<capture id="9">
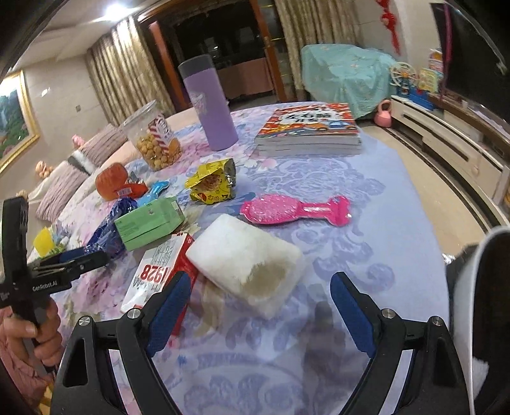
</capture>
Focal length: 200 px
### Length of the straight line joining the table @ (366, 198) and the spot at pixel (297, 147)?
135 mm

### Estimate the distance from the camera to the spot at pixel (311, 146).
262 mm

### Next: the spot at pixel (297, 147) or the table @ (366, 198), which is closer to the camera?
The table @ (366, 198)

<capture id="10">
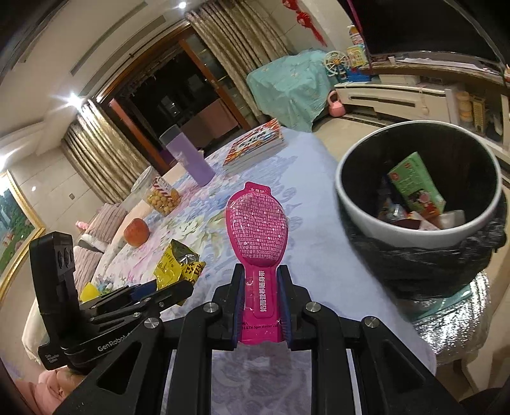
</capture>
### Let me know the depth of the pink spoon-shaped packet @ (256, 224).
122 mm

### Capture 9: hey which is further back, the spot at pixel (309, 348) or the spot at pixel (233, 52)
The spot at pixel (233, 52)

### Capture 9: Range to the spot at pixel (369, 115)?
1372 mm

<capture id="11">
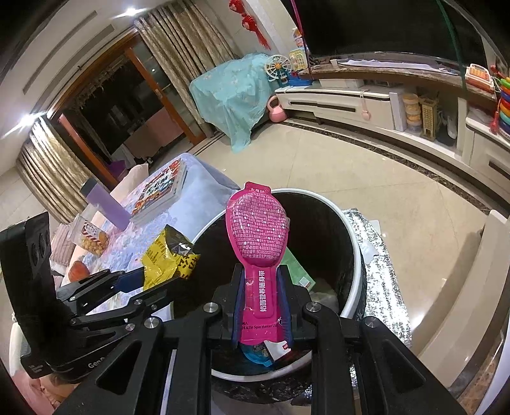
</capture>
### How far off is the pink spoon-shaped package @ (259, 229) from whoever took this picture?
118 mm

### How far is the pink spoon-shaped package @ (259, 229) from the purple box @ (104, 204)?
543 mm

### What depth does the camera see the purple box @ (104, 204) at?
433 mm

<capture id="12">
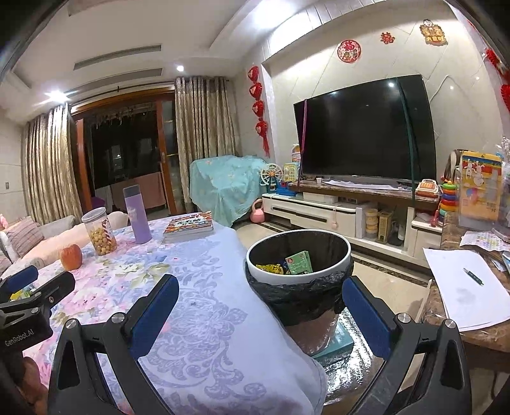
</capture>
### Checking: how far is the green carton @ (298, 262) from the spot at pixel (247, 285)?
149 mm

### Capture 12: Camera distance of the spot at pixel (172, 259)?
446 mm

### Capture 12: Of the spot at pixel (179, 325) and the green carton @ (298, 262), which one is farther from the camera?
The green carton @ (298, 262)

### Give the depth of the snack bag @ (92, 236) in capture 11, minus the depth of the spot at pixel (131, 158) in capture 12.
-2583 mm

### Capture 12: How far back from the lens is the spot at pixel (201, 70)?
2188 mm

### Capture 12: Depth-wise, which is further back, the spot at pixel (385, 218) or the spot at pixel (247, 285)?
The spot at pixel (385, 218)

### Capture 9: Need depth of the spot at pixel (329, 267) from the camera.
137 mm

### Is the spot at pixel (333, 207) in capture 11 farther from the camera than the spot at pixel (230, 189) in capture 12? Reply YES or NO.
NO

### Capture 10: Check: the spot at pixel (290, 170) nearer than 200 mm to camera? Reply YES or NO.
NO

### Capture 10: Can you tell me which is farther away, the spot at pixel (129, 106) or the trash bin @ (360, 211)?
The spot at pixel (129, 106)

